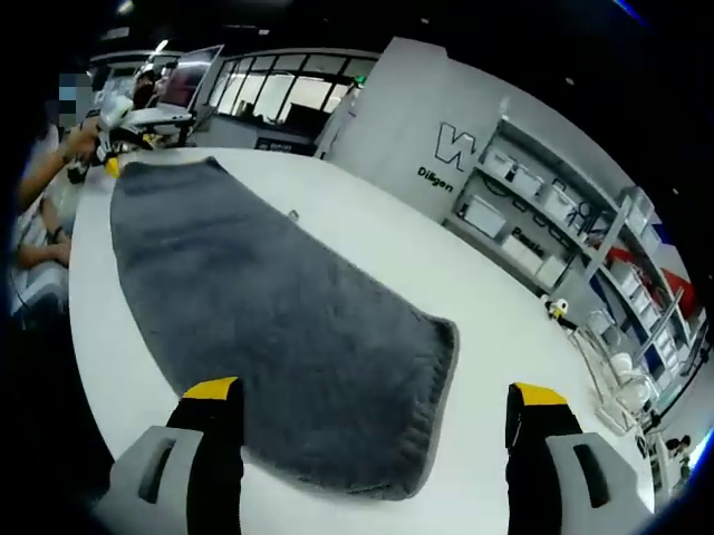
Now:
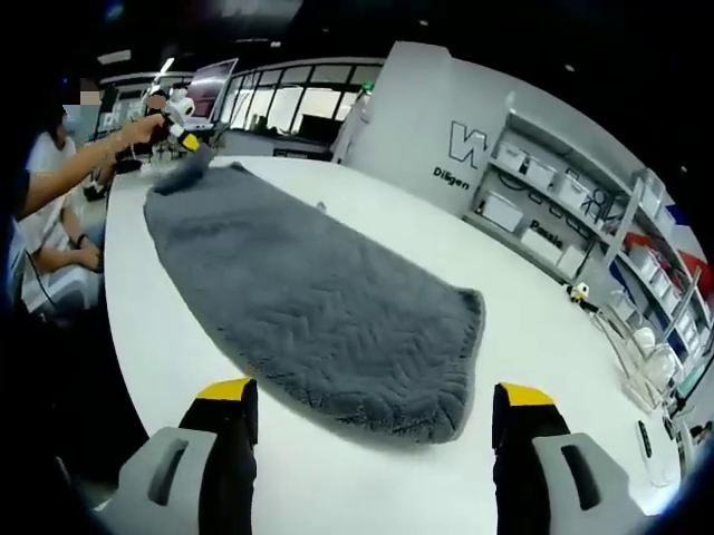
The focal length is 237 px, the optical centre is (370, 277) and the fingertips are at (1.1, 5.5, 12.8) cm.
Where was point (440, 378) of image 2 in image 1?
[402, 431]
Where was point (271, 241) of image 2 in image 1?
[236, 261]
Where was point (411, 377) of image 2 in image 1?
[372, 428]
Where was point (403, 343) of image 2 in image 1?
[367, 390]
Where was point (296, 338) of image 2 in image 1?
[253, 386]
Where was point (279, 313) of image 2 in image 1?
[237, 355]
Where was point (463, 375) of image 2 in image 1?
[429, 423]
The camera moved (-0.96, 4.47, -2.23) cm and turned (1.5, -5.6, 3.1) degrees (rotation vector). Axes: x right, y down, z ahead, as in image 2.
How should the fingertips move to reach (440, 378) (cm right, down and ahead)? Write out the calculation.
Match in image 1: (402, 431)
Lens distortion: too large to triangulate
Depth by eye ~ 18.0 cm
Right of the camera ~ 5.8 cm
Down from the camera ~ 8.5 cm
From the fingertips = (right, down, depth) - fingertips = (5.8, 8.5, 18.0) - (1.1, 5.5, 12.8) = (4.7, 3.0, 5.2) cm
Between the fingers? no
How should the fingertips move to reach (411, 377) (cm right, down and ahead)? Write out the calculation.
Match in image 1: (372, 428)
Lens distortion: too large to triangulate
Depth by eye ~ 18.6 cm
Right of the camera ~ 3.4 cm
Down from the camera ~ 8.5 cm
From the fingertips = (right, down, depth) - fingertips = (3.4, 8.5, 18.6) - (1.1, 5.5, 12.8) = (2.3, 3.0, 5.8) cm
Between the fingers? no
